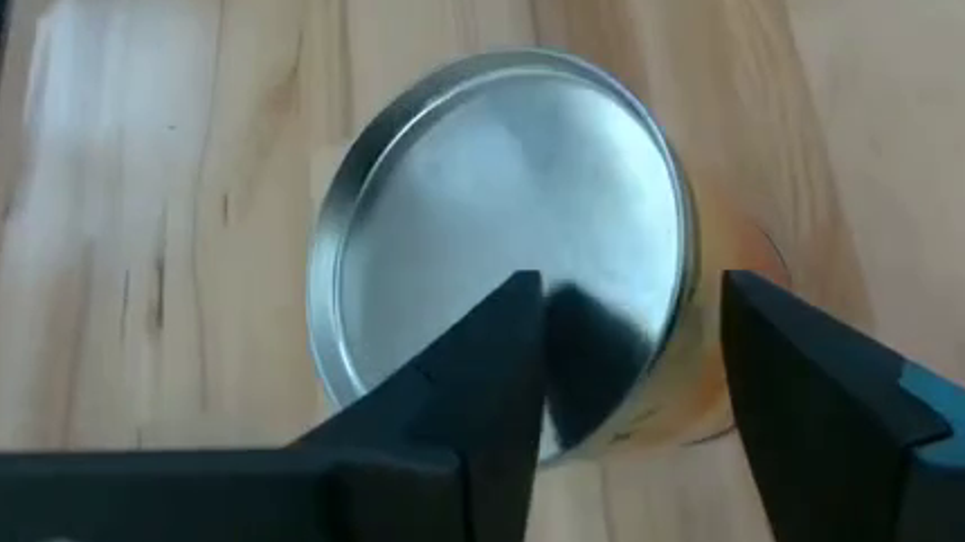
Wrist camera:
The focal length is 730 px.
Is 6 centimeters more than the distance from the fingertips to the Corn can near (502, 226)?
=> Yes.
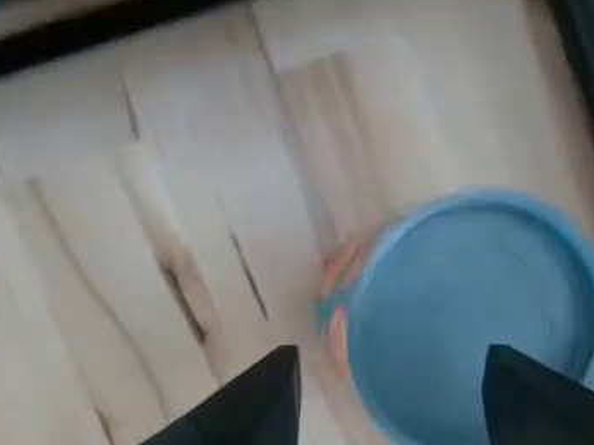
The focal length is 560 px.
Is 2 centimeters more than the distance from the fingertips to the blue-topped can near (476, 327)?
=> No.
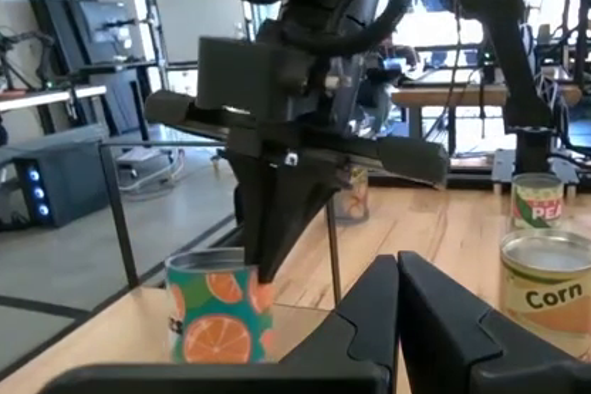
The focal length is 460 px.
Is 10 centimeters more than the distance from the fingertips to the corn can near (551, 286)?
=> No.
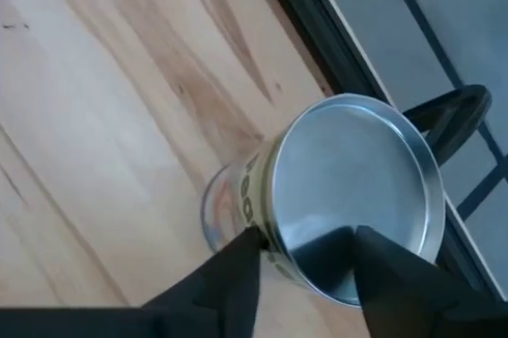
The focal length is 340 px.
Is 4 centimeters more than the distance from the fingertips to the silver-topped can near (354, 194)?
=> Yes.
